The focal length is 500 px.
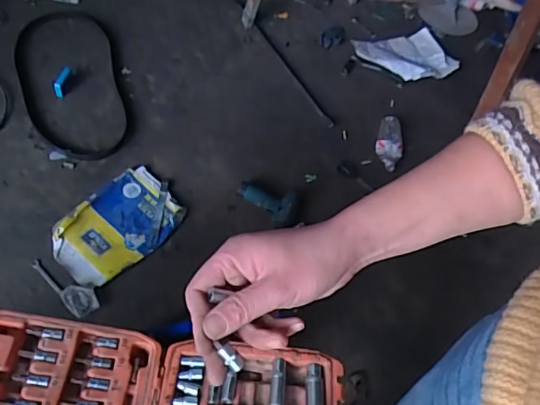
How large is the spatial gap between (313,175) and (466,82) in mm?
769

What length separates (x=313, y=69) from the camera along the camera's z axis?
1.759 meters

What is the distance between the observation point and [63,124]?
4.623 feet

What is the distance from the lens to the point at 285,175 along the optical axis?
1503mm

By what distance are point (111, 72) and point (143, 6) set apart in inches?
10.08

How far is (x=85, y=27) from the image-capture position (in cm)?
152.3

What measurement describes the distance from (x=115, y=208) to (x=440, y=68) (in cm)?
127.1

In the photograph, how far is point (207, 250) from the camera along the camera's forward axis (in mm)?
1357

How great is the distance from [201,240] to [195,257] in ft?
0.182

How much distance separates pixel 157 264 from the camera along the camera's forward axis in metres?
1.288

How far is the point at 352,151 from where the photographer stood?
1623mm

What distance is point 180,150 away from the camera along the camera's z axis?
57.71 inches

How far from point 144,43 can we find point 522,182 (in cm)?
140.8

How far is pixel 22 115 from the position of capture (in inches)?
55.02

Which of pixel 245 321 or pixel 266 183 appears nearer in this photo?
pixel 245 321

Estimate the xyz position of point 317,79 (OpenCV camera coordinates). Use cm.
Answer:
(16.3, -42.6, 175.1)

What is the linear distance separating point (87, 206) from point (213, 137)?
16.65 inches

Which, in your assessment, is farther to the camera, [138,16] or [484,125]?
[138,16]

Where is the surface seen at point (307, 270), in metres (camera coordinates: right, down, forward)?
(0.025, 0.047, 0.344)

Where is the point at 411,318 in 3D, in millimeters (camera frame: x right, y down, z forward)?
(367, 301, 1312)

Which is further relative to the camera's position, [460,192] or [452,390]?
[452,390]

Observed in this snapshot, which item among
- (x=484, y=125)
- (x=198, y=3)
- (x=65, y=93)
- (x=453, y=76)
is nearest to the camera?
(x=484, y=125)

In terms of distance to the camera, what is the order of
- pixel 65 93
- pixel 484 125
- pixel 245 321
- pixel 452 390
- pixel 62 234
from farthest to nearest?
pixel 65 93 → pixel 62 234 → pixel 452 390 → pixel 484 125 → pixel 245 321
